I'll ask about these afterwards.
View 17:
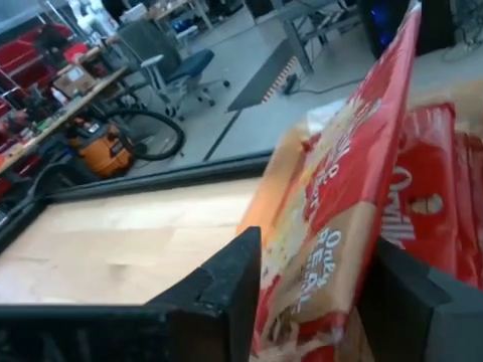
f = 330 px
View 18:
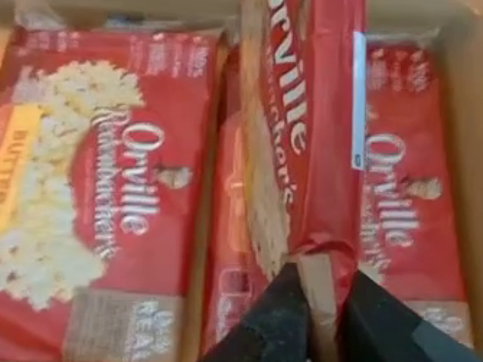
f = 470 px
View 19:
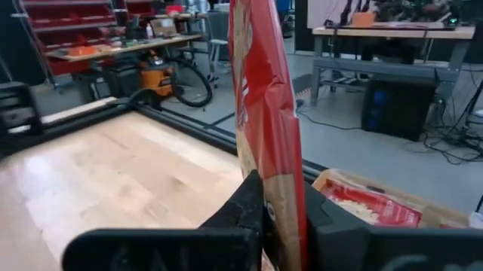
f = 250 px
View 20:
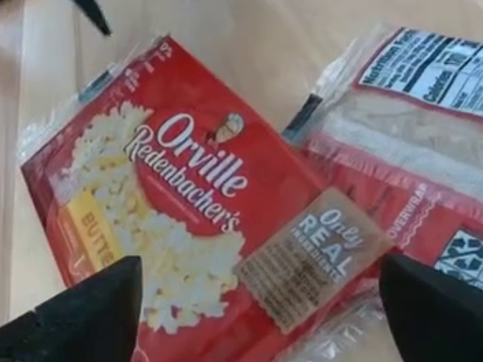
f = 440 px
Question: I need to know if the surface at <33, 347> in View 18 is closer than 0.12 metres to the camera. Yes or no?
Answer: no

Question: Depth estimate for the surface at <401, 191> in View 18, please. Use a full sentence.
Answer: The surface at <401, 191> in View 18 sits 0.190 metres from the camera.

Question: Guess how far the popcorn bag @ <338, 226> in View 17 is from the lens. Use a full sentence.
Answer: The distance from the camera to the popcorn bag @ <338, 226> in View 17 is 0.083 metres.

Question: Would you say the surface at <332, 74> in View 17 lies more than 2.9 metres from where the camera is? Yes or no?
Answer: no

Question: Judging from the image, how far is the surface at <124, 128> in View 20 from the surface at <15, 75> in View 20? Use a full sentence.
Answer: distance from the surface at <124, 128> in View 20 to the surface at <15, 75> in View 20 is roughly 0.131 metres

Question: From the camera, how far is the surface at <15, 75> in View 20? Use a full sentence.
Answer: The surface at <15, 75> in View 20 is at a depth of 0.275 metres.

